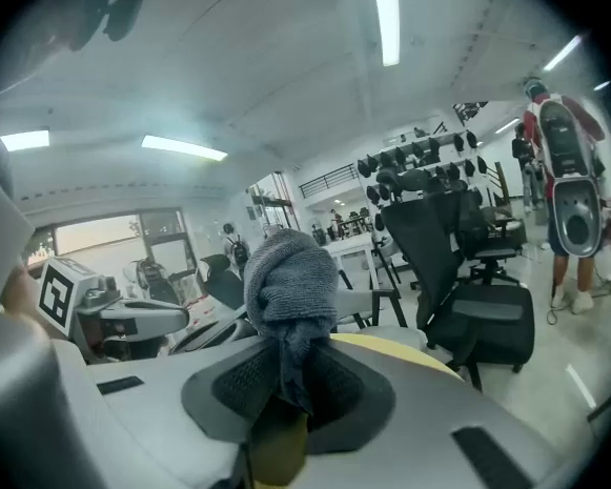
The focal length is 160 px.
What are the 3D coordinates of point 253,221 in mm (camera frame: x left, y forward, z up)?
(1653, 4958, 760)

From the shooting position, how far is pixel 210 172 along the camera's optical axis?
2.88 meters

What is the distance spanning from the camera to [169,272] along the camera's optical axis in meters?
2.52

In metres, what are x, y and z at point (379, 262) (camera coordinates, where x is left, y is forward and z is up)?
(-0.863, 1.781, -0.201)

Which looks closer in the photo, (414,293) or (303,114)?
(414,293)

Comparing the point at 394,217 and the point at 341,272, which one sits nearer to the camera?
the point at 394,217

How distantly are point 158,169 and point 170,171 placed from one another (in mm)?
248

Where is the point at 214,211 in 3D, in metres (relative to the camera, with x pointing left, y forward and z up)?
(2.340, 3.705, 0.872)

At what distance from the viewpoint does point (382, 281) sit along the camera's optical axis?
88.54 inches

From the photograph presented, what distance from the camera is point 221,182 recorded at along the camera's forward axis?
3.41 m

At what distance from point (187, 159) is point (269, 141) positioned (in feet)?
4.98

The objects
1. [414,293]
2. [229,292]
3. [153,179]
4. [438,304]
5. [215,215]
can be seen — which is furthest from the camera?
[215,215]

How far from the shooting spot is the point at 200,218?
3305 mm

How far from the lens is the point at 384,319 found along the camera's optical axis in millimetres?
1497

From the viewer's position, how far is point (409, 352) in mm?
245

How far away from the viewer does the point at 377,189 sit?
220.3cm

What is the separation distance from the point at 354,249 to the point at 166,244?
3.50 m

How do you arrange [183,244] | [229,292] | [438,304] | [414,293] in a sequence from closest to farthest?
[438,304], [229,292], [414,293], [183,244]

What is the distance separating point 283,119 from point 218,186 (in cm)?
230.3

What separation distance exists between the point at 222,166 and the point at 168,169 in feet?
3.40

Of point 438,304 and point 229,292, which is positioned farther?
point 229,292

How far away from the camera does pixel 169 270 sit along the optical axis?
2533mm

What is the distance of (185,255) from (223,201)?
1865 millimetres
